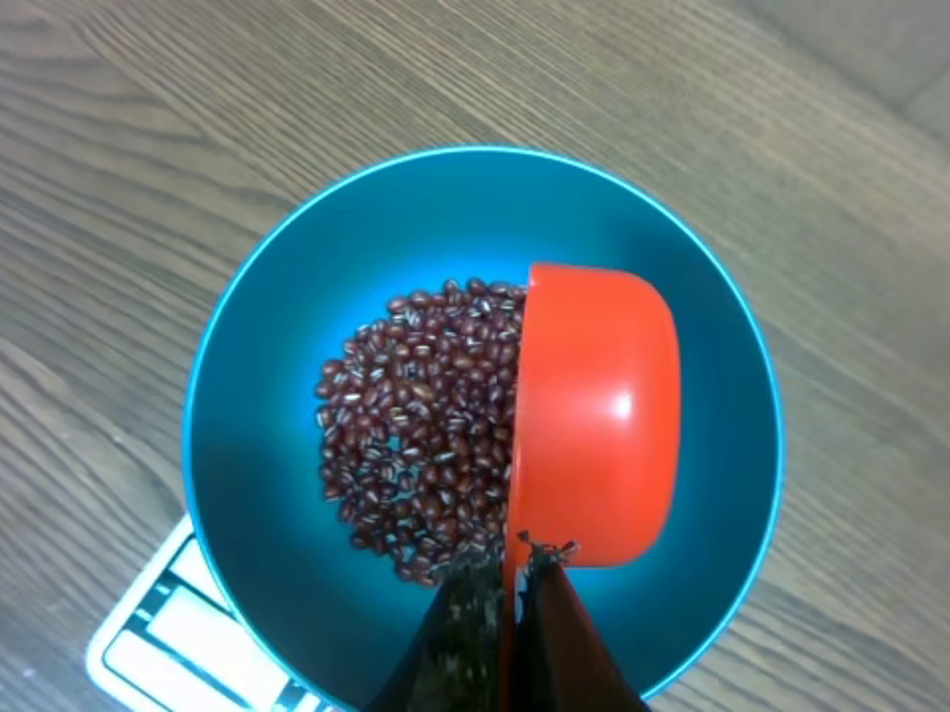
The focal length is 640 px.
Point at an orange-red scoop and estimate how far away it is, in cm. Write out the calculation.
Pixel: (592, 414)
Opposite edges: (587, 566), (609, 270)
Size in pixels = √((609 - 587)² + (566 - 270)²) = 297 px
True size ≈ 5.7 cm
Depth = focal length × true size / size in pixels = 640 × 5.7 / 297 = 12.3 cm
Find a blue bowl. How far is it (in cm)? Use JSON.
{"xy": [252, 356], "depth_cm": 19.0}
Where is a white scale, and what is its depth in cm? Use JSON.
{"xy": [163, 631], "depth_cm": 22.6}
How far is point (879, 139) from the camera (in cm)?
35.0
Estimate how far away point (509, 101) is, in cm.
32.1
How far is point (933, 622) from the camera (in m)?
0.287
